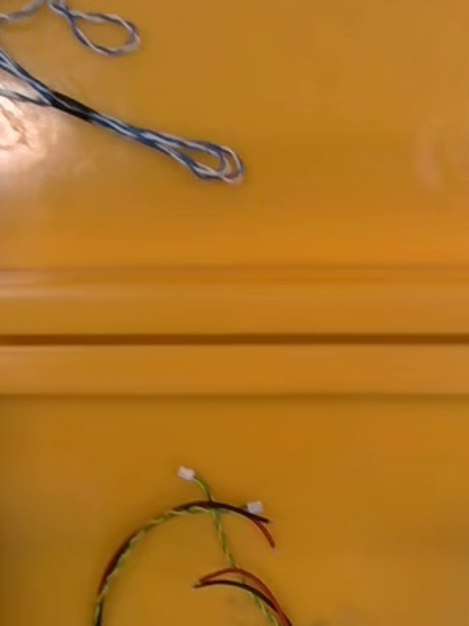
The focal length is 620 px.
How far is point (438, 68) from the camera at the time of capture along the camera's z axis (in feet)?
0.77

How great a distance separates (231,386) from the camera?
0.18 meters

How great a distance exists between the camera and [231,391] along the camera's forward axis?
0.608 feet

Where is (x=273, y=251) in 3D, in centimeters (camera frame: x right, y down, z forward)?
(1.5, -2.4, 24.4)

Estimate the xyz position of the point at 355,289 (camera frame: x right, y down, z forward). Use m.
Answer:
(0.035, -0.007, 0.182)

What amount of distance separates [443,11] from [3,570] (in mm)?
284

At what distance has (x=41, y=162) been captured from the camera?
246 mm

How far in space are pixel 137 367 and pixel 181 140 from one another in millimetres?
99

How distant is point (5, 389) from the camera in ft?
0.62

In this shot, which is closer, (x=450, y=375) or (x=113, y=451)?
(x=450, y=375)

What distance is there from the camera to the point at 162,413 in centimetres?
25.0

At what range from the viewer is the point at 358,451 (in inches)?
9.76

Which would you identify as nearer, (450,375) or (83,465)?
(450,375)

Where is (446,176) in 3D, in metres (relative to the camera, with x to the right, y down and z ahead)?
(0.081, -0.052, 0.239)

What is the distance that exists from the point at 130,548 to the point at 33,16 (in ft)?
0.70

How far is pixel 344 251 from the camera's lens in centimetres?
24.2

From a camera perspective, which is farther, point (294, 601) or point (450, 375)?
point (294, 601)

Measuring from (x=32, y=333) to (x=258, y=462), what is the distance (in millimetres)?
109

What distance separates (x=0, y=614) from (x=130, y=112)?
217mm

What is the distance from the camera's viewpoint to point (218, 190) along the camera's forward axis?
9.57 inches

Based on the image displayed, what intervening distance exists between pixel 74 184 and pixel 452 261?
15.0 cm
